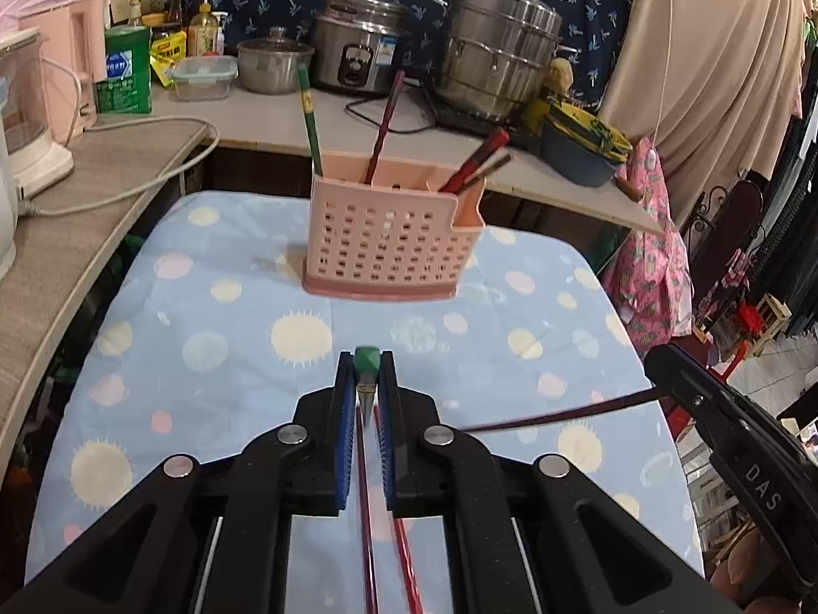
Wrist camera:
Prompt: Which side of the green chopstick located at (305, 99), right or left from the camera's view, can a gripper come in from sideways with no risk of bumping the dark red chopstick located at (497, 140)?
Response: left

Prompt: Answer false or true: the green chopstick located at (305, 99) is to the left of the dark red chopstick located at (497, 140).
Response: true

